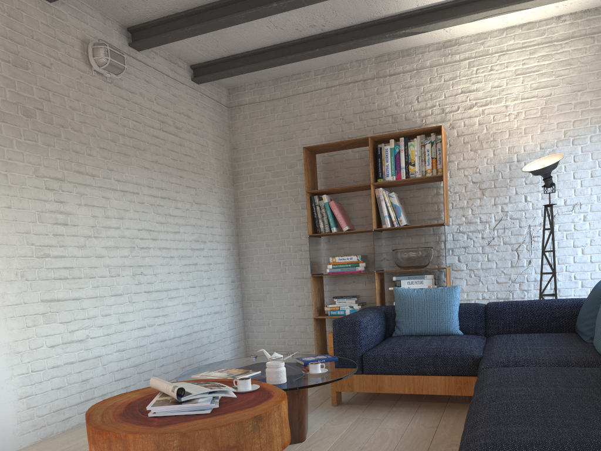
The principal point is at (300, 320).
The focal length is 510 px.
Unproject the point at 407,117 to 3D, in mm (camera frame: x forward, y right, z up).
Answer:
(4997, 1046, 1983)

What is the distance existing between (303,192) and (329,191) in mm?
518

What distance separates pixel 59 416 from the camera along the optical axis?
3.47 metres

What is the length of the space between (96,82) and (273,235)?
2.36 metres

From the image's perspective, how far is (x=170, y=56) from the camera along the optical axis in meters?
4.71

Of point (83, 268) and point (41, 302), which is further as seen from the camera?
point (83, 268)

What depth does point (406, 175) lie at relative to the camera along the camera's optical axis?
474 cm

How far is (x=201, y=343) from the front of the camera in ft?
16.7

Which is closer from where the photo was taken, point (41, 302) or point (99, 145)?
point (41, 302)

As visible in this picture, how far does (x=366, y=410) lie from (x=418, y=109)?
309cm

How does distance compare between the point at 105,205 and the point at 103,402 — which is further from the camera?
the point at 105,205

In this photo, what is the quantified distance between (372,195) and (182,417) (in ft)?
11.1

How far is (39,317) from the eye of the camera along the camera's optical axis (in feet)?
10.9

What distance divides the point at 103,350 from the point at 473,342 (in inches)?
108

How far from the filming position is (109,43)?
3.97m

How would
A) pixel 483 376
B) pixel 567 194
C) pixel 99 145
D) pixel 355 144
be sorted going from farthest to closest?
1. pixel 355 144
2. pixel 567 194
3. pixel 99 145
4. pixel 483 376

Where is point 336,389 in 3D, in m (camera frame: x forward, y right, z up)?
(3.68, 0.26, -0.49)

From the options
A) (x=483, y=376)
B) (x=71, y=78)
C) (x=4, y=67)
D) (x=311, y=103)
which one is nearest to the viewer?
(x=483, y=376)

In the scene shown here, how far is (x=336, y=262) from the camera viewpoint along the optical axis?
5091mm

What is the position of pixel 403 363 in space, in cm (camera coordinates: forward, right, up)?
(346, 70, -29)

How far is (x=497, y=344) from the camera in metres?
3.45

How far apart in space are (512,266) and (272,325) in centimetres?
258

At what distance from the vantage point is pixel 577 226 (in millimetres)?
4565
